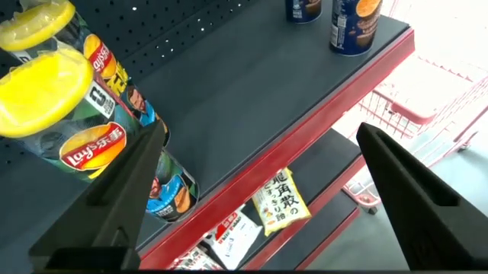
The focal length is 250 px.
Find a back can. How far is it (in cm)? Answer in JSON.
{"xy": [356, 14], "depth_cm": 34.0}
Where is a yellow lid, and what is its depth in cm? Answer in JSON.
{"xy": [44, 87], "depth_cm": 14.8}
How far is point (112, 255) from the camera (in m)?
0.064
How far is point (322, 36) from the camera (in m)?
0.435
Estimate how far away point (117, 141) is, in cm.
19.4
